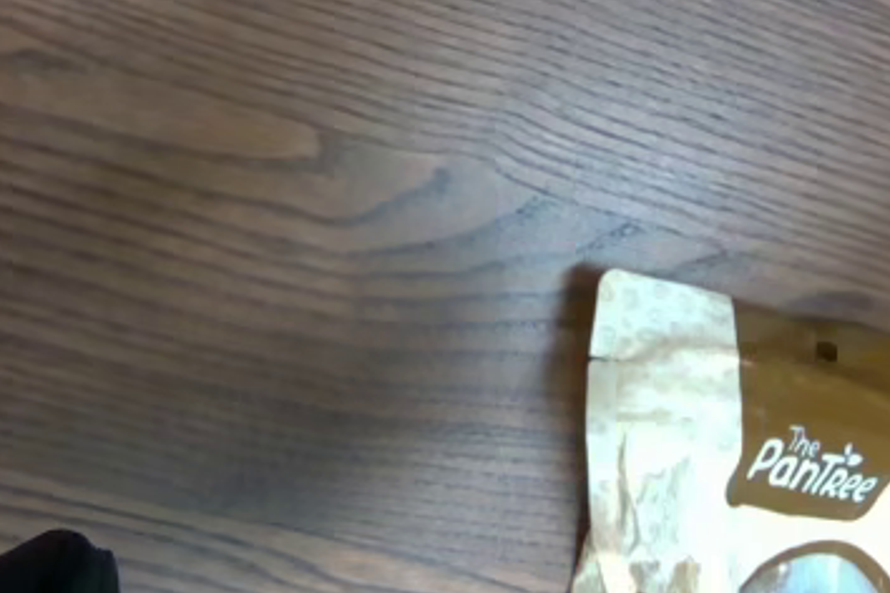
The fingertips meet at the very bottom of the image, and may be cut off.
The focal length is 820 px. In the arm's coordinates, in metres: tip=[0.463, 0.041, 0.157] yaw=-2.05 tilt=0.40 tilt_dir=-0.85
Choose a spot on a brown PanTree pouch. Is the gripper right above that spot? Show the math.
Brown PanTree pouch: pixel (788, 433)
Going straight down, the gripper lands at: (416, 355)
Gap right in the picture ~ 0.105 m
Gap up in the picture ~ -0.019 m
Picture right, in the arm's axes = (cos(yaw), sin(yaw)) = (cos(-2.05), sin(-2.05)) = (-0.461, -0.887)
Picture up, in the arm's axes = (-sin(yaw), cos(yaw)) = (0.887, -0.461)
Move = gap right * picture right + gap up * picture up = 0.105 * (-0.461, -0.887) + (-0.019) * (0.887, -0.461) = (-0.065, -0.084) m
Target = tip + move = (0.463, 0.041) + (-0.065, -0.084) = (0.398, -0.043) m
Length of the move = sqrt((-0.065)**2 + (-0.084)**2) = 0.106 m
Lined up (within 0.02 m)? 0.106 >= 0.02, so no
